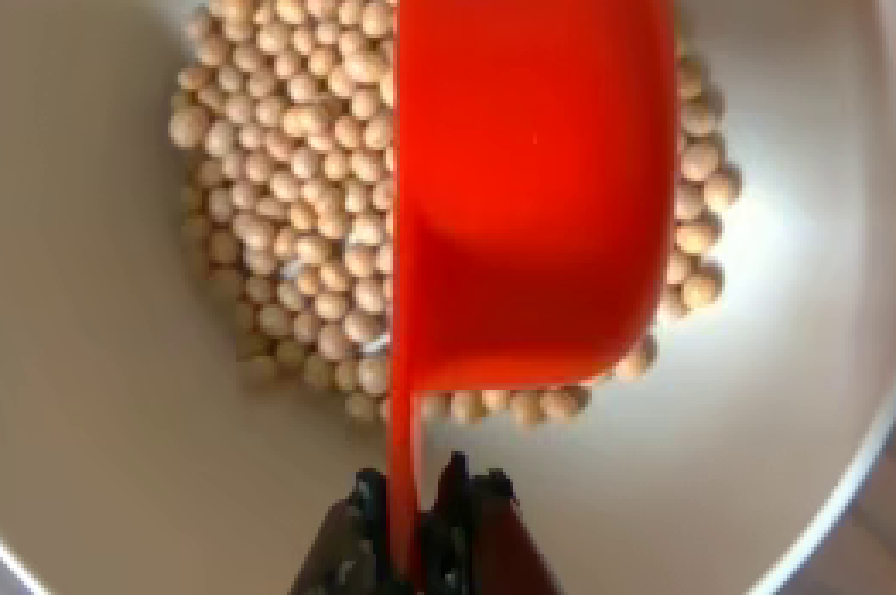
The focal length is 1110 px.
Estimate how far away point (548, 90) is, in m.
0.096
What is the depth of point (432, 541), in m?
0.081
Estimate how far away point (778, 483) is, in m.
0.149
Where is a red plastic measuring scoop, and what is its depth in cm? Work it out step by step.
Position in the image: (531, 42)
Endpoints: (396, 220), (669, 223)
Apparent size = √((669 − 396)² + (223 − 220)²) = 273 px
Actual size ≈ 2.5 cm
Distance = focal length × actual size / apparent size = 1110 × 2.5 / 273 = 10.2 cm
